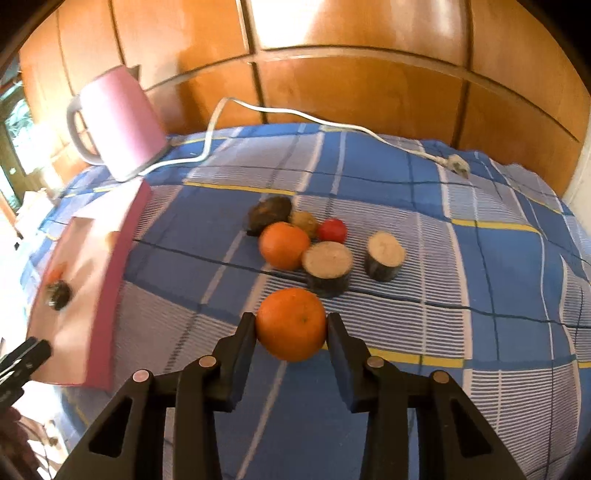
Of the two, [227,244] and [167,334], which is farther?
[227,244]

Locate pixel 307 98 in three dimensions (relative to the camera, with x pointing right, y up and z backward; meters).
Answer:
(0.032, 0.294, -0.345)

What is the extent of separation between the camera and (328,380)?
12.8 cm

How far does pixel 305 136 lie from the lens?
32.6cm

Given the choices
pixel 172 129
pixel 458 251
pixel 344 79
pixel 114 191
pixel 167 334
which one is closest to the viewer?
pixel 167 334

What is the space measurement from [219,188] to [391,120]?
0.32 meters

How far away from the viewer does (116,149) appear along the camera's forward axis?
0.30m

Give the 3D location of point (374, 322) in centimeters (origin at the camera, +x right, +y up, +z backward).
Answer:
(6.0, -4.6, -14.9)

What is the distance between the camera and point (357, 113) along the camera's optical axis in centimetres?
34.1

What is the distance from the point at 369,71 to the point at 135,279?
452 millimetres

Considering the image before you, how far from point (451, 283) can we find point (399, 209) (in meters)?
0.10

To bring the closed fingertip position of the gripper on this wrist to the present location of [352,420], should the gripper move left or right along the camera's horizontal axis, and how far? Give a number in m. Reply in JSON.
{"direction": "right", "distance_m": 0.037}

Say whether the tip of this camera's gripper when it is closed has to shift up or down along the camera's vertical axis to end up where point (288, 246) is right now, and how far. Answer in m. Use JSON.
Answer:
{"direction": "up", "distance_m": 0.045}

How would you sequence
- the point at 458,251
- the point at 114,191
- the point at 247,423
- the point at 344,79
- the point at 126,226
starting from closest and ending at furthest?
the point at 247,423 < the point at 458,251 < the point at 126,226 < the point at 114,191 < the point at 344,79

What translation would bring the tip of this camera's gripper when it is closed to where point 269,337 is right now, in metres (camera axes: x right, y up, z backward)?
(-0.011, -0.003, 0.022)

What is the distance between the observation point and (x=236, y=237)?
216mm

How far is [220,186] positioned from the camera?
10.71 inches

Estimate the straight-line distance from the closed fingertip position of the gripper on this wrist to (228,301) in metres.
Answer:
0.07

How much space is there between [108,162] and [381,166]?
501 mm

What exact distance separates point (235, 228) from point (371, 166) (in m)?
0.18

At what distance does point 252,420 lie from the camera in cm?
11.3

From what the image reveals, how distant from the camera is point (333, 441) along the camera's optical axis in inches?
3.97

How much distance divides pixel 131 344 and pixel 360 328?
18.5 cm

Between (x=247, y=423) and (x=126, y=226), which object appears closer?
(x=247, y=423)

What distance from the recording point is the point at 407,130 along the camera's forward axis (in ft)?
1.08

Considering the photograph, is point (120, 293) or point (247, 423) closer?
point (247, 423)

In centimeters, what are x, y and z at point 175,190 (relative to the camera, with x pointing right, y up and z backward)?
(-16.2, 9.4, -28.1)
